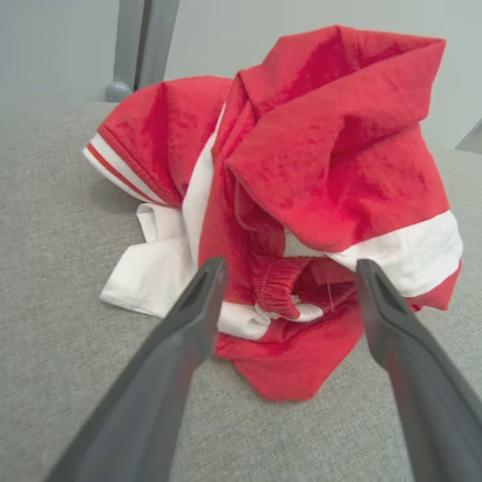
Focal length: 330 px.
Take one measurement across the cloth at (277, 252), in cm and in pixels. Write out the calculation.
True span ≈ 17.5 cm
Edges: (261, 64), (291, 399)
Apparent span = √((291 - 261)² + (399 - 64)²) = 336 px
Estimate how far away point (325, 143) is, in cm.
13.1
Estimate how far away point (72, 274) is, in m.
0.181
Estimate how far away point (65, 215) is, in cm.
20.3
